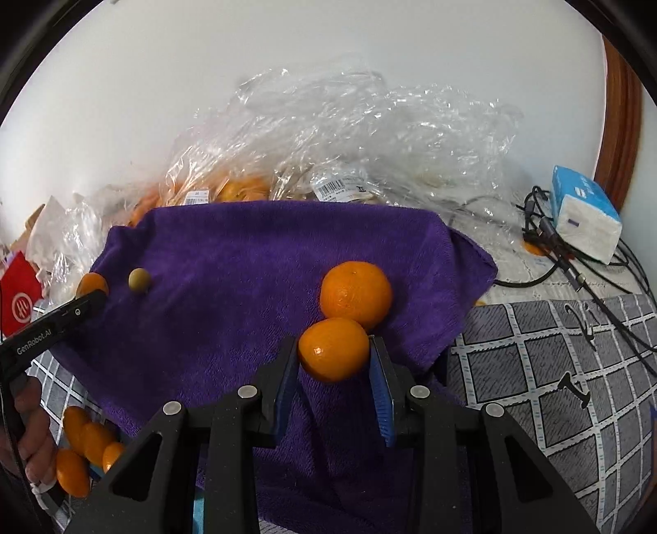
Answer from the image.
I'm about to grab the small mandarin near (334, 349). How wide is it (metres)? 0.031
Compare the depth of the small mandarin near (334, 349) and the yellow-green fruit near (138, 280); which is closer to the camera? small mandarin
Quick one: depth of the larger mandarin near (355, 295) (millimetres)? 133
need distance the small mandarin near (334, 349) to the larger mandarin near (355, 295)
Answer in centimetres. 3.9
